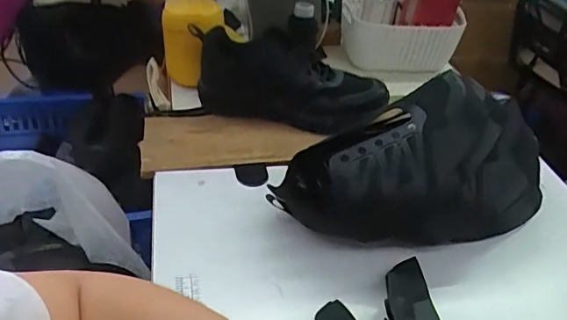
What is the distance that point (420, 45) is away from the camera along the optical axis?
854 mm

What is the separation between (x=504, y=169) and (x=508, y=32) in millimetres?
1292

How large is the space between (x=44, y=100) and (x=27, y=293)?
0.899 metres

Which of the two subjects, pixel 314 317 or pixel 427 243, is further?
pixel 427 243

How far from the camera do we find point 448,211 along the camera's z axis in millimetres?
491

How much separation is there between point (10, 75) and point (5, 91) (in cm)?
7.0

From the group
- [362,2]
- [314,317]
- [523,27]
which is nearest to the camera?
[314,317]

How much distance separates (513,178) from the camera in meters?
0.539

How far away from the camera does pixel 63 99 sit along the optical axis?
1067 millimetres

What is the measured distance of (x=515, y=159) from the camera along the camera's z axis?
1.769 ft

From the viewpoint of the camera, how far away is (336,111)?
2.206 ft

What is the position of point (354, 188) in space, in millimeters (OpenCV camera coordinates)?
(68, 28, 480)

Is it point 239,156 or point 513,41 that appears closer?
point 239,156

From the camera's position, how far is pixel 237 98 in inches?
28.19

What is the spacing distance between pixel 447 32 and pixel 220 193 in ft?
1.686

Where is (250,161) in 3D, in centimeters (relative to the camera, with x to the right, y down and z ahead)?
(-4.2, 0.2, 62.8)

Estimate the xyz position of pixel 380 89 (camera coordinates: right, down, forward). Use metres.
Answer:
(0.133, -0.097, 0.677)

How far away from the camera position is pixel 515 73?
1684 mm

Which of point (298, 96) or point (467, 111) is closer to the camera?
point (467, 111)

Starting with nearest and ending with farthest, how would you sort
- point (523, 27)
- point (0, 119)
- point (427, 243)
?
1. point (427, 243)
2. point (0, 119)
3. point (523, 27)

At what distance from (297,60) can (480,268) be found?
0.370 metres

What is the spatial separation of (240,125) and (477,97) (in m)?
0.312

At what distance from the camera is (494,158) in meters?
0.513
